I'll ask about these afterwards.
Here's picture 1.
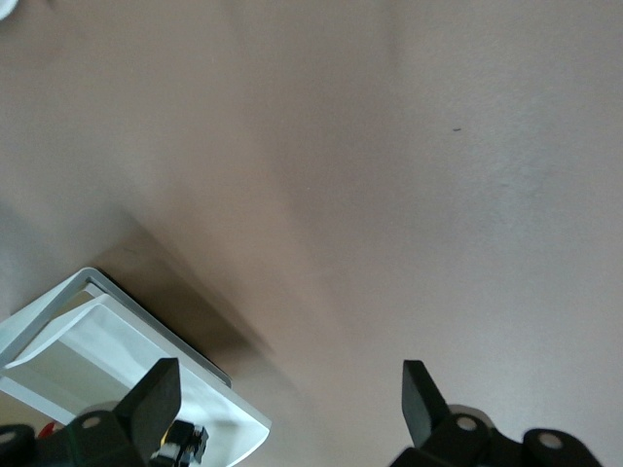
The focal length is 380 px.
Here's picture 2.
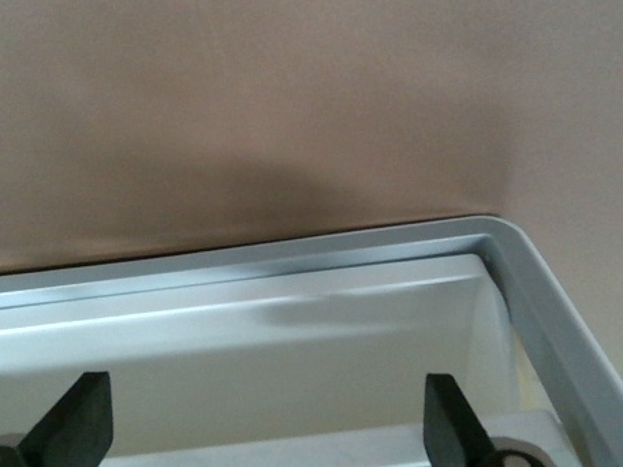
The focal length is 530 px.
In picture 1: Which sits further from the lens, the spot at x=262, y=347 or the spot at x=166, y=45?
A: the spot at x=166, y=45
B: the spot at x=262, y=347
B
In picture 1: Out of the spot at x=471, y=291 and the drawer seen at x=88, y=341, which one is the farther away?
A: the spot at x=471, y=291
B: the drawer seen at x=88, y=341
B
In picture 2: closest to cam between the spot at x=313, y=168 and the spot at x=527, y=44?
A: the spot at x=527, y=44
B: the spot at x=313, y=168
A
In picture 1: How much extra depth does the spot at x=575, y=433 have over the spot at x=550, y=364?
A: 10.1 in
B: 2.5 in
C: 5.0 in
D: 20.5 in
B
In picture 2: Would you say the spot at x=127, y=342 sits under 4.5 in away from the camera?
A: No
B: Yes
A
